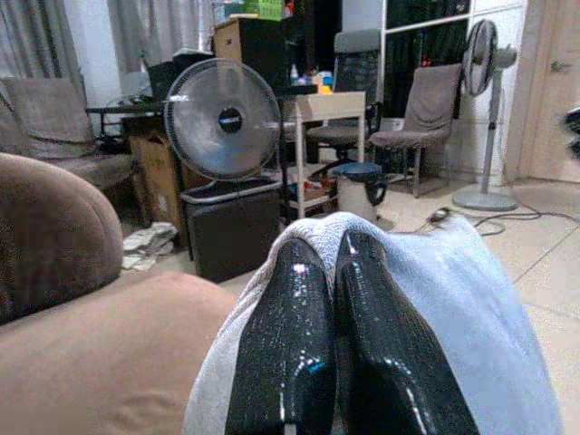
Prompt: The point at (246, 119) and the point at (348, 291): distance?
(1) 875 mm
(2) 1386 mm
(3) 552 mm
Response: 2

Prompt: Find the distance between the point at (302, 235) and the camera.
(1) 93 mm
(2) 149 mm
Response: 1

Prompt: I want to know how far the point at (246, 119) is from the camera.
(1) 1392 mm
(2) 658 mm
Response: 1

